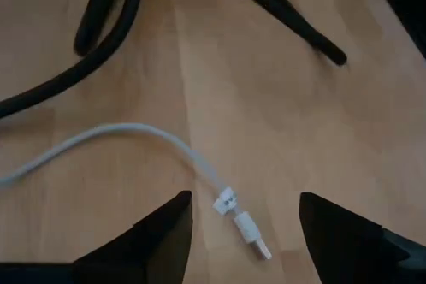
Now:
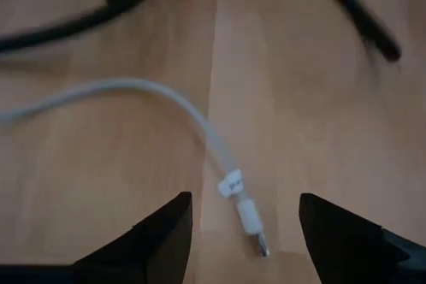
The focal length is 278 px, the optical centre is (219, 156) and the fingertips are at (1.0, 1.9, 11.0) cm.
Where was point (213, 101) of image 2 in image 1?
[192, 129]
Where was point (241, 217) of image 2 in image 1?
[240, 229]
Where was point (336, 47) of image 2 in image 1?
[292, 60]
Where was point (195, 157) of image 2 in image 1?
[188, 183]
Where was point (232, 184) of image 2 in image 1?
[226, 201]
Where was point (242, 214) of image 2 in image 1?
[240, 225]
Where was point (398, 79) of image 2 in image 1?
[349, 77]
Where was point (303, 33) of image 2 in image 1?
[260, 53]
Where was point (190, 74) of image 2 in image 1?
[166, 108]
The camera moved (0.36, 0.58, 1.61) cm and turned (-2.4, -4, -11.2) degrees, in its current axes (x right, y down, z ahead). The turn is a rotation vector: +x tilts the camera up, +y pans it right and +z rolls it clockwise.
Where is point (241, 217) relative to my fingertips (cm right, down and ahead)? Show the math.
Same point in image 1: (240, 229)
Lens distortion: small
Corrected for the turn = (240, 229) rotated by (2.4, 4, 11.2) degrees = (246, 222)
Parallax in x = 246 - 241 = 5 px, too small to triangulate
Depth by eye ≈ 14.7 cm
Right of the camera = (x - centre x) · depth / focal length = (241 - 219) · 14.7 / 278 = 1.2 cm
Down from the camera = (y - centre y) · depth / focal length = (217 - 156) · 14.7 / 278 = 3.2 cm
Offset = (right, down, depth) - fingertips = (1.2, 3.2, 14.7) - (1.0, 1.9, 11.0) = (0.2, 1.3, 3.7) cm
If I closed now, would that point be between the fingertips? no
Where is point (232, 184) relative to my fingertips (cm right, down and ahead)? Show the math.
Same point in image 1: (226, 201)
Lens distortion: small
Corrected for the turn = (226, 201) rotated by (2.4, 4, 11.2) degrees = (238, 192)
Parallax in y = 192 - 184 = 8 px, too small to triangulate
Depth by eye ≈ 15.2 cm
Right of the camera = (x - centre x) · depth / focal length = (232 - 219) · 15.2 / 278 = 0.7 cm
Down from the camera = (y - centre y) · depth / focal length = (184 - 156) · 15.2 / 278 = 1.5 cm
Offset = (right, down, depth) - fingertips = (0.7, 1.5, 15.2) - (1.0, 1.9, 11.0) = (-0.3, -0.4, 4.2) cm
If I closed now, would that point be between the fingertips? no
